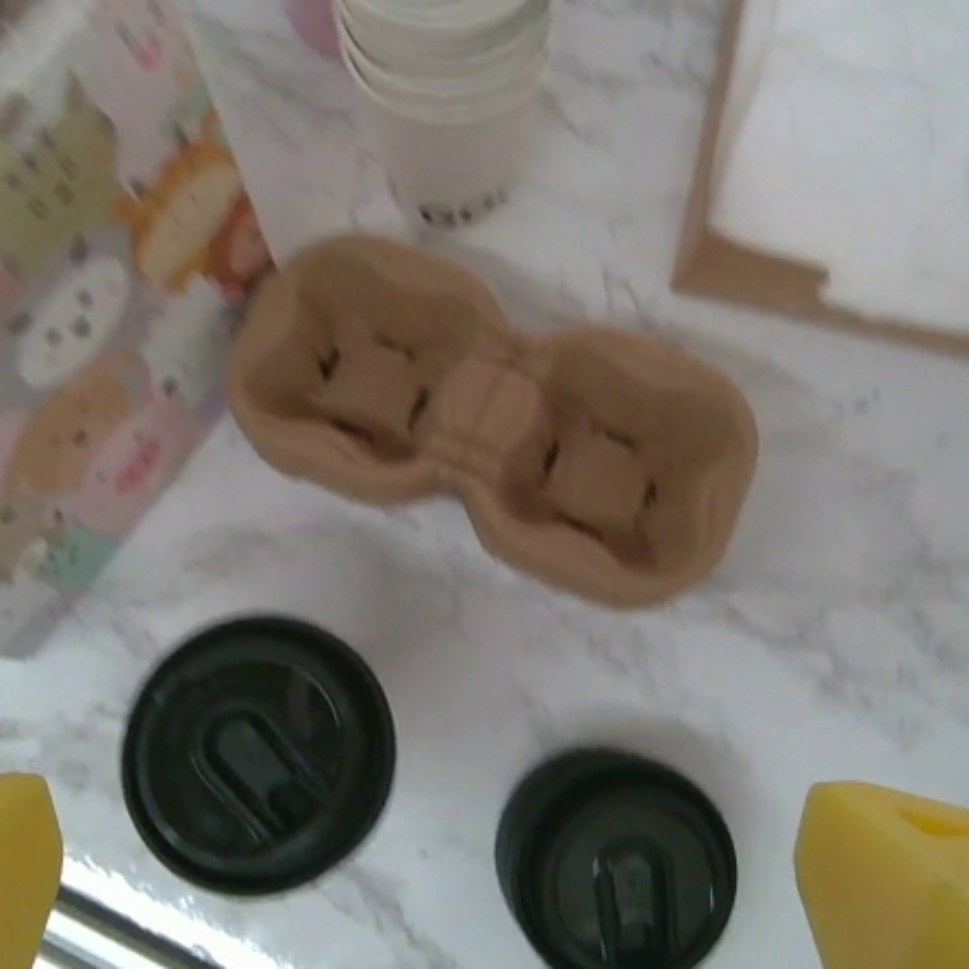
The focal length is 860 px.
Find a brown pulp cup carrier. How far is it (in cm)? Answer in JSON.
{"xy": [594, 450], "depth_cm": 37.6}
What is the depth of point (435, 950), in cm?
35.7
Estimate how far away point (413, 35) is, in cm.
30.4
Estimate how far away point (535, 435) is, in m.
0.35
